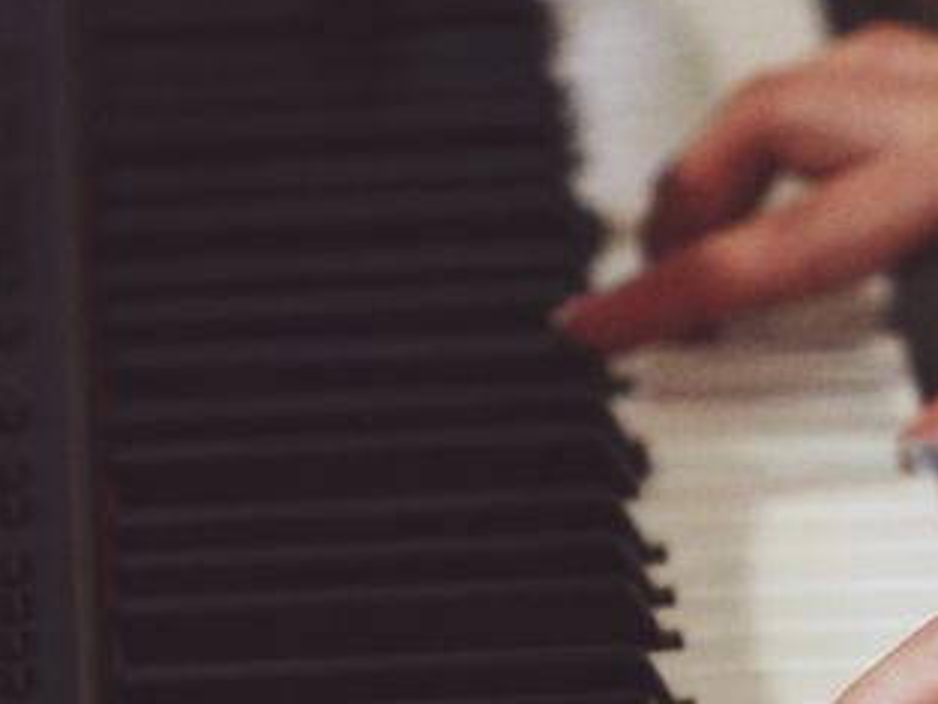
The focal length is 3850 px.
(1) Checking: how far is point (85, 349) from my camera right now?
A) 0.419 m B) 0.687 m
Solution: B) 0.687 m
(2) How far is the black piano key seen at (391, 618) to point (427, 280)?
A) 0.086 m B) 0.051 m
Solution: A) 0.086 m
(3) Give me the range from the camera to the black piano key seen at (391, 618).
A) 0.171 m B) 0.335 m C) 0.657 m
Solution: C) 0.657 m
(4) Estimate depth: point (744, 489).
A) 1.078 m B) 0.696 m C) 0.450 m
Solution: B) 0.696 m
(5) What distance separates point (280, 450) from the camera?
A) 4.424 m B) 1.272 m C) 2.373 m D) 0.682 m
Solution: D) 0.682 m
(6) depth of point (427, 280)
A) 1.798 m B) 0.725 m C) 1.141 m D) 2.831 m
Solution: B) 0.725 m
